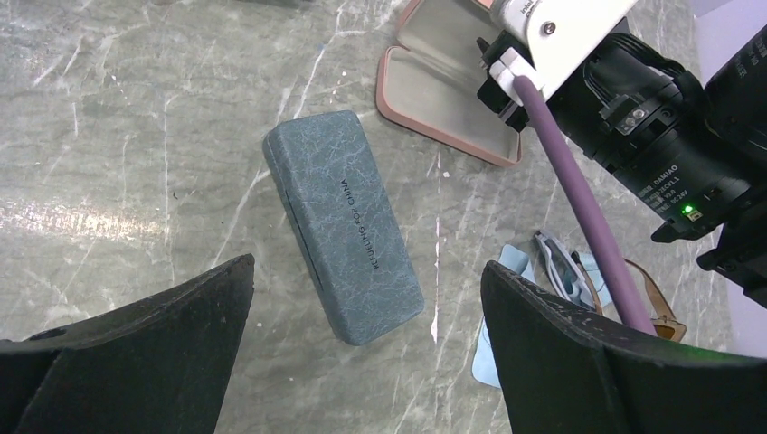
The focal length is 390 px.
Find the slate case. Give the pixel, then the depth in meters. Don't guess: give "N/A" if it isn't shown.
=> [344, 239], 0.267 meters
